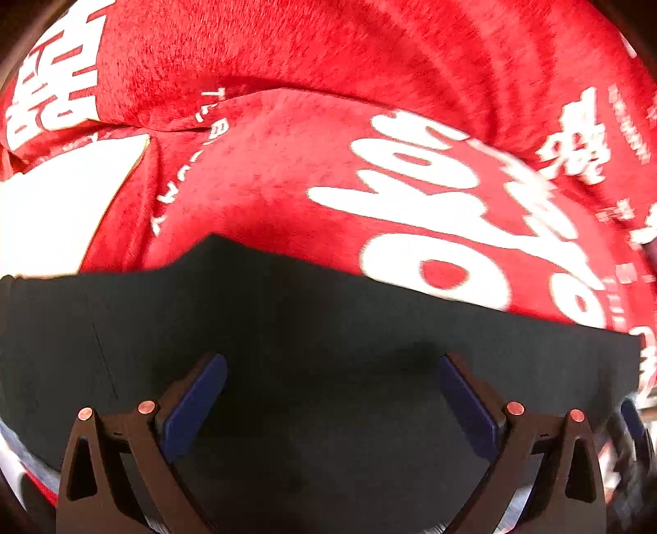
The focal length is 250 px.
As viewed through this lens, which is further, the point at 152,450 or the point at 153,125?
the point at 153,125

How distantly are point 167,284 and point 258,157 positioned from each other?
0.15 metres

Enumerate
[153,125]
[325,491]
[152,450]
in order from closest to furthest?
[152,450], [325,491], [153,125]

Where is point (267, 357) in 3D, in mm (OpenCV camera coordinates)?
(-29, 36, 112)

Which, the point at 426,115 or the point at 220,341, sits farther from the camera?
the point at 426,115

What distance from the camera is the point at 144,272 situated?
124 mm

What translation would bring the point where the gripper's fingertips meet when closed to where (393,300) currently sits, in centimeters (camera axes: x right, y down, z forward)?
(3.4, -2.4, 0.0)

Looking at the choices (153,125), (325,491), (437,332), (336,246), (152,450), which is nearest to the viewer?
(152,450)

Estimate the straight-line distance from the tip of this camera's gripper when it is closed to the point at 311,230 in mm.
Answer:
82

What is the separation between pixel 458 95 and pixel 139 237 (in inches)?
14.72

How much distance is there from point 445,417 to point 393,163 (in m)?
0.22

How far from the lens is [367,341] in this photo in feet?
0.40

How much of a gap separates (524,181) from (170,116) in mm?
509

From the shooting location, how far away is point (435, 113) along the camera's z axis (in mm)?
249

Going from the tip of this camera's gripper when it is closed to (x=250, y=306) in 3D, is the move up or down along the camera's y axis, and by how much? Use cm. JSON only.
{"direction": "up", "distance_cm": 2.2}

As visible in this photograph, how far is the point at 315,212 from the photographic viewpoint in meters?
0.18

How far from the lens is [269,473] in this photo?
0.09 meters

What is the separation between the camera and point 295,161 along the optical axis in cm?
21.0

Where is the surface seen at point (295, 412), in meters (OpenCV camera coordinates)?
(-0.016, 0.060, 0.104)

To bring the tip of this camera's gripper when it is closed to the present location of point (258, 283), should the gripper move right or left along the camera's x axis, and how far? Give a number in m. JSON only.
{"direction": "left", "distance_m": 0.035}

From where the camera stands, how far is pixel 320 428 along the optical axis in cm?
10.2

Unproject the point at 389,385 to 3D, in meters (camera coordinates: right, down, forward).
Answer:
(0.029, 0.052, 0.114)

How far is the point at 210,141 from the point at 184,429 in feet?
1.03

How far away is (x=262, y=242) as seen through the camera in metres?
0.17

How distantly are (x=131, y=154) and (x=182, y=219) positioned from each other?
0.14m

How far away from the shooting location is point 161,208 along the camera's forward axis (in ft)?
0.69

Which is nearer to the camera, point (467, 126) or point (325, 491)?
point (325, 491)
